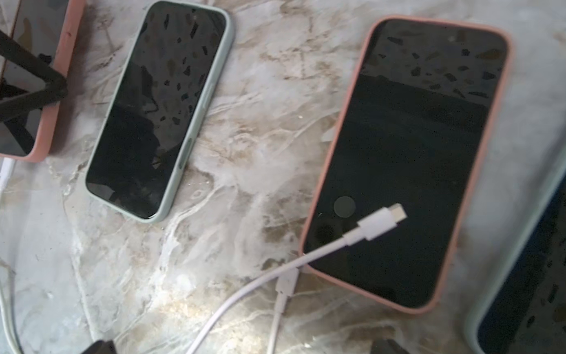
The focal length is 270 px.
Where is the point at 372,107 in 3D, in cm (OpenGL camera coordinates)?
(5.0, 3.7, -17.0)

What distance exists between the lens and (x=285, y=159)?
0.181 m

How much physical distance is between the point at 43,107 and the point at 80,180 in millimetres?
55

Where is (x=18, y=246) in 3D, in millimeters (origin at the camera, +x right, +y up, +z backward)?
(-219, -54, -196)

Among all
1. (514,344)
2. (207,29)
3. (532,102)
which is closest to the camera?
(514,344)

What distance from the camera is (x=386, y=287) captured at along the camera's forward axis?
0.495ft

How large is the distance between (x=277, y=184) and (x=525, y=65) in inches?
5.84

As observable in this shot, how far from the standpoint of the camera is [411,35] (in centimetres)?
17.5

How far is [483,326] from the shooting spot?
0.143 meters

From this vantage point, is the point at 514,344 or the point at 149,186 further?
the point at 149,186

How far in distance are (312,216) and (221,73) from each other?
11.6 cm

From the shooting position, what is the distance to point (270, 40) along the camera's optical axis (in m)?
0.198

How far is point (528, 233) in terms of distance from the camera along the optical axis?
5.85 inches

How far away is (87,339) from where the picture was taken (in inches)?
6.89

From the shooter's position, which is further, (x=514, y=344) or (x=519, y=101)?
(x=519, y=101)

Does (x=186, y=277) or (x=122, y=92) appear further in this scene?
(x=122, y=92)

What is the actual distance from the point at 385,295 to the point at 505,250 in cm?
6.3

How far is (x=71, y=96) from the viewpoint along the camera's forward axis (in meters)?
0.215

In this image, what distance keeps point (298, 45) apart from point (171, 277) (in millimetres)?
171

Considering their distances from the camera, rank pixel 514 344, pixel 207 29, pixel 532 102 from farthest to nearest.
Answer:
1. pixel 207 29
2. pixel 532 102
3. pixel 514 344

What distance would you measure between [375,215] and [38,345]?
0.257 meters

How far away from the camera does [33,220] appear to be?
7.82 inches

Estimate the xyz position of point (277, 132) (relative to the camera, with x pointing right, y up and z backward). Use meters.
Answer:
(-0.005, 0.027, -0.185)
